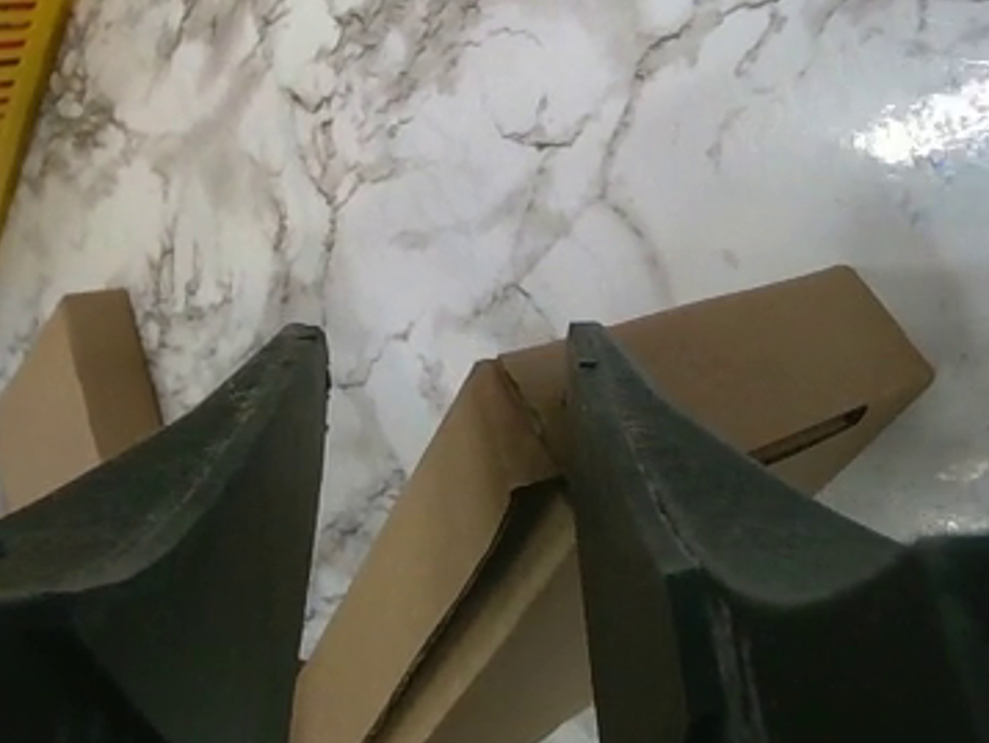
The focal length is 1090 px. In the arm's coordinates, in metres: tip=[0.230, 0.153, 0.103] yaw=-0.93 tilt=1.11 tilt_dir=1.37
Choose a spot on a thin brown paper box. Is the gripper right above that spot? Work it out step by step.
Thin brown paper box: pixel (446, 667)
Going straight down, the gripper lands at: (642, 312)
Error right in the image ≈ -0.013 m
Error up in the image ≈ -0.056 m
Image right, in the arm's axes = (cos(yaw), sin(yaw)) = (cos(-0.93), sin(-0.93)) = (0.598, -0.802)
Image up, in the arm's axes = (-sin(yaw), cos(yaw)) = (0.802, 0.598)
Move = error right · image right + error up · image up = -0.013 · (0.598, -0.802) + (-0.056) · (0.802, 0.598) = (-0.053, -0.023) m
New position = tip + move = (0.230, 0.153) + (-0.053, -0.023) = (0.177, 0.130) m
Distance to move = √((-0.053)² + (-0.023)²) = 0.058 m
Lined up (within 0.02 m)? 0.058 ≥ 0.02, so no
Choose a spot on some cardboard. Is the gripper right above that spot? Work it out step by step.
Cardboard: pixel (78, 399)
Going straight down, the gripper lands at: (642, 312)
Error right in the image ≈ -0.362 m
Error up in the image ≈ -0.108 m
Image right, in the arm's axes = (cos(yaw), sin(yaw)) = (cos(-0.93), sin(-0.93)) = (0.598, -0.802)
Image up, in the arm's axes = (-sin(yaw), cos(yaw)) = (0.802, 0.598)
Move = error right · image right + error up · image up = -0.362 · (0.598, -0.802) + (-0.108) · (0.802, 0.598) = (-0.303, 0.226) m
New position = tip + move = (0.230, 0.153) + (-0.303, 0.226) = (-0.073, 0.379) m
Distance to move = √((-0.303)² + 0.226²) = 0.378 m
Lined up (within 0.02 m)? 0.378 ≥ 0.02, so no
